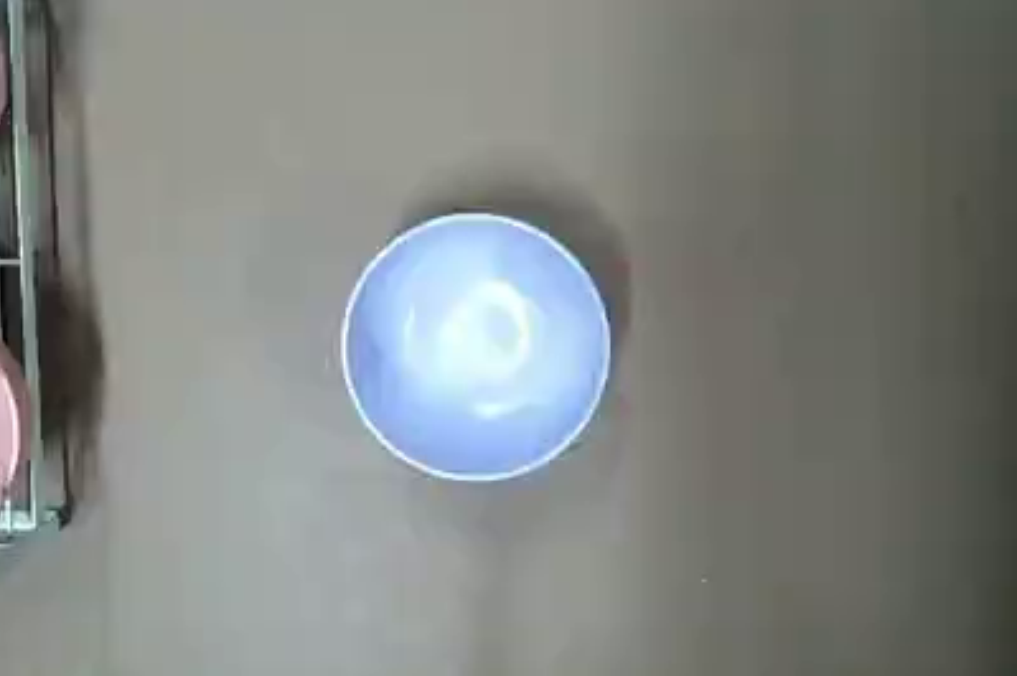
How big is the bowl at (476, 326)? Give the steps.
Real size ≈ 13.8 cm
Opposite edges: (341, 346), (608, 346)
Size in the image = 608 - 341 = 267 px
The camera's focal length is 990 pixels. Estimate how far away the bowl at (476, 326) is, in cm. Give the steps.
Depth = focal length · real size / size in the image = 990 · 13.8 / 267 = 51.2 cm
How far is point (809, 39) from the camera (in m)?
0.517
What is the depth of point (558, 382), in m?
0.531
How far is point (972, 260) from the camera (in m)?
0.533
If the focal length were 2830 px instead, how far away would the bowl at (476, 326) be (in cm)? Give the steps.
Depth = focal length · real size / size in the image = 2830 · 13.8 / 267 = 146.3 cm
